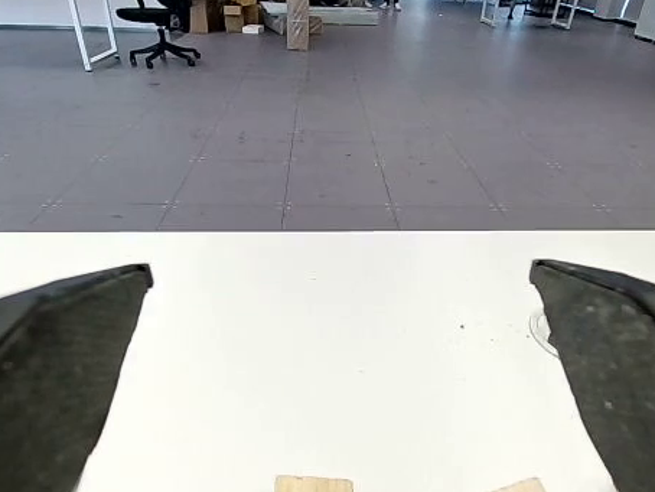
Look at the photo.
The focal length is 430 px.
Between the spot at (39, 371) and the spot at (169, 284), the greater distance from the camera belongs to the spot at (169, 284).
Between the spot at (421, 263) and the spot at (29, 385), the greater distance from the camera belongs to the spot at (421, 263).
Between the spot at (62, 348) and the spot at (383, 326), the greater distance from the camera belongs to the spot at (383, 326).
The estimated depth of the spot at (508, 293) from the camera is 32.5 centimeters.
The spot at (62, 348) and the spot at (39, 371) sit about 0.5 centimeters from each other.
